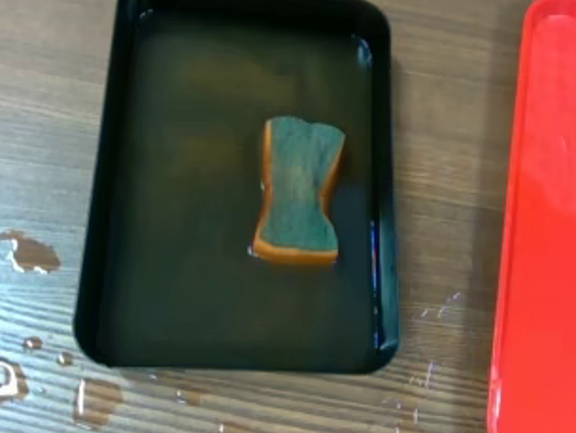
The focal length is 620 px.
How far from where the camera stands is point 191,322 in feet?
1.257

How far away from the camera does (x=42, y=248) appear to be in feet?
1.298

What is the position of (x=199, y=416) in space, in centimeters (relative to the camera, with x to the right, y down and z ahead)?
(-5.3, 12.0, 36.7)

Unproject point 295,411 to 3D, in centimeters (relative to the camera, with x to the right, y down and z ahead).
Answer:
(0.5, 12.0, 37.3)

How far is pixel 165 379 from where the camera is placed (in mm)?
373

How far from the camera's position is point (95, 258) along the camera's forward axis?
379 mm

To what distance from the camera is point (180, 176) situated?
1.367 feet

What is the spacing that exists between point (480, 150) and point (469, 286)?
4.29 inches

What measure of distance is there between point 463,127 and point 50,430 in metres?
0.347

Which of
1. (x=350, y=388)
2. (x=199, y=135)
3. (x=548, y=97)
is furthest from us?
(x=548, y=97)

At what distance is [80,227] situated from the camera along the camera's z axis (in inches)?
15.82

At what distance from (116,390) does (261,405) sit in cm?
8.6

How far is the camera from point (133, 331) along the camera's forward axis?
37.7 cm

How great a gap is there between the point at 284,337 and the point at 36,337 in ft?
0.481

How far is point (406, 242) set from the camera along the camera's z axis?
1.389 ft

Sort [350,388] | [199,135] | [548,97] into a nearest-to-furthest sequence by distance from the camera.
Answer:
[350,388], [199,135], [548,97]

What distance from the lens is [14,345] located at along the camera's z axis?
1.223 ft

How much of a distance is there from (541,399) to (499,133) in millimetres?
202

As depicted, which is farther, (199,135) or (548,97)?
(548,97)

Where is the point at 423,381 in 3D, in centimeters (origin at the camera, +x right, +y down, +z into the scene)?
(8.9, 10.8, 38.9)

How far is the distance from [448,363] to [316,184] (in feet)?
0.484

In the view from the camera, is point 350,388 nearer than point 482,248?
Yes

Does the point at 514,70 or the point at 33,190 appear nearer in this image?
the point at 33,190
